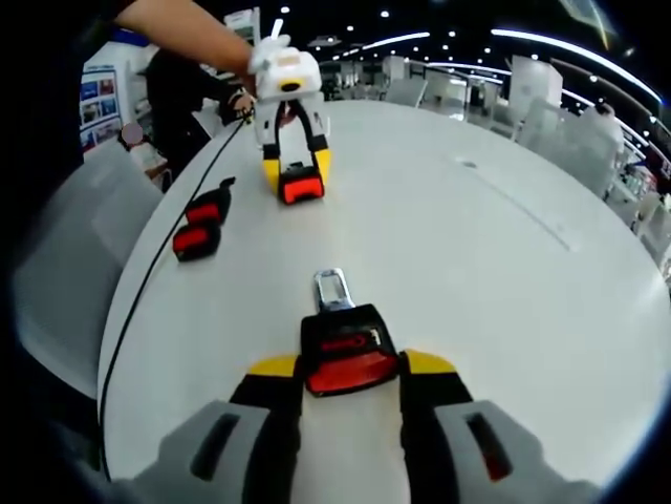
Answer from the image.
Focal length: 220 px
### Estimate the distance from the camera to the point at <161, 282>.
The camera is 17.7 cm from the point at <161, 282>.

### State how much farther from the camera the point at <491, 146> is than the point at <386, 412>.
Estimated 39.6 cm.

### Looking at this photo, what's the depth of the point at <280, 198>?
It's about 27.4 cm away.

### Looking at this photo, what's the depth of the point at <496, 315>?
Its depth is about 13.9 cm.

